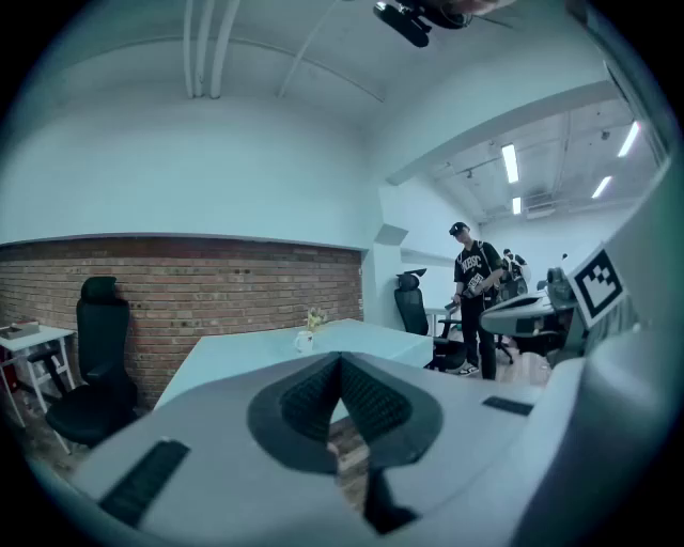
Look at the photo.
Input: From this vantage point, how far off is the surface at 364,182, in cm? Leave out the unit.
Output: 159.0
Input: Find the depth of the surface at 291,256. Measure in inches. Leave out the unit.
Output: 49.8
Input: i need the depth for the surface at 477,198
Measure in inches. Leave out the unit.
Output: 136.1
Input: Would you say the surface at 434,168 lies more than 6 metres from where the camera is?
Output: No
